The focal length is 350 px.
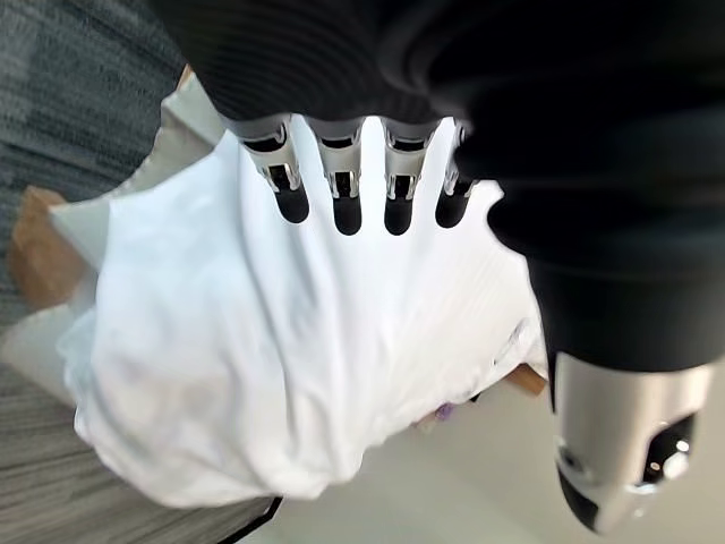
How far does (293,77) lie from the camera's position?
0.228ft

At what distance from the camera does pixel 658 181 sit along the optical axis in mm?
44

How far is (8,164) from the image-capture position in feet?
1.607

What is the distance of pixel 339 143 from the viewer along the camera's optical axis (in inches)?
5.05

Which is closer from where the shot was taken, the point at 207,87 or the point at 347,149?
the point at 207,87

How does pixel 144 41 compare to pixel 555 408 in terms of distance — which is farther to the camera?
pixel 144 41

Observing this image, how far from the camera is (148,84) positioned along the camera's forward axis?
56.7 centimetres

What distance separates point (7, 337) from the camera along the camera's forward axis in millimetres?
418

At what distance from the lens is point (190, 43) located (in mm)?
65

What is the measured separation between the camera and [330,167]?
5.69 inches

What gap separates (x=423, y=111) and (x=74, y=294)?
486 mm

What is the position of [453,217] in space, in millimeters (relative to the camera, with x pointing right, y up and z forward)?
(40, 36, 171)

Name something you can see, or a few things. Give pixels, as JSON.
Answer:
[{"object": "white cloth", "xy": [283, 373]}]

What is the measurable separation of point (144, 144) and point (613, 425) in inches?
29.18

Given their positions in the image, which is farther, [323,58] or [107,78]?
[107,78]

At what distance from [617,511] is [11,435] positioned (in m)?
0.975

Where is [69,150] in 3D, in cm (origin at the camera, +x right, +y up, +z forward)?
(-45.3, 21.4, 53.3)

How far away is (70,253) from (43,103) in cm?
23.8
